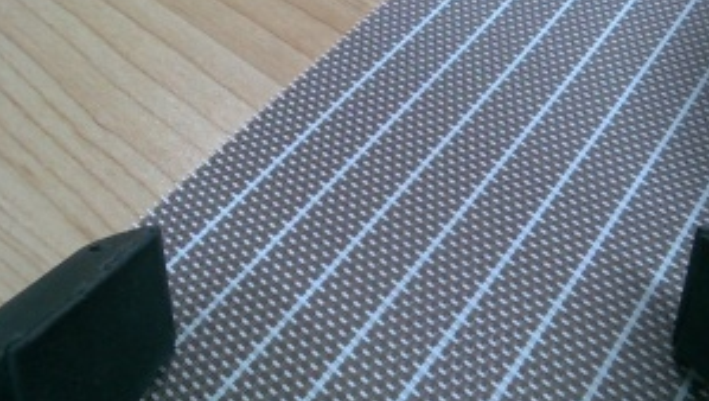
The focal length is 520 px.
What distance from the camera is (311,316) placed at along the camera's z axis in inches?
3.81

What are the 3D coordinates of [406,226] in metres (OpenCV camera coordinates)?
(0.011, 0.005, 0.105)

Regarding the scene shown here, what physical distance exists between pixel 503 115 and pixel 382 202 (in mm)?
36

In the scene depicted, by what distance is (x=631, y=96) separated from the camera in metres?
0.12

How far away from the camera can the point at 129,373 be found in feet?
0.24

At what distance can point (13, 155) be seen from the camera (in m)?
0.12

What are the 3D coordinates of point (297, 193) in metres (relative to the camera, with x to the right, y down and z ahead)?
(-0.012, -0.001, 0.110)

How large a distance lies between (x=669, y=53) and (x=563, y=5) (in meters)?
0.03

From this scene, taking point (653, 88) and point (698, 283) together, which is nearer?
point (698, 283)

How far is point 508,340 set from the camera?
0.09 m

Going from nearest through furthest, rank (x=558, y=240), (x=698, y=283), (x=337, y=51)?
(x=698, y=283) → (x=558, y=240) → (x=337, y=51)

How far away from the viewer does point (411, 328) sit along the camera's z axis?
9.5 cm

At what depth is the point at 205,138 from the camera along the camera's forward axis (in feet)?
0.39

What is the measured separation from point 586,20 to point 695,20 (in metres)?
0.03

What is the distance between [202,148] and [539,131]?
0.248 ft

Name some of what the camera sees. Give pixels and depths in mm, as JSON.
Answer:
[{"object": "placemat", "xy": [492, 240], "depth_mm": 102}]

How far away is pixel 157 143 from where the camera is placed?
0.12 metres

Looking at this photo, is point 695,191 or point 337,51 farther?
point 337,51
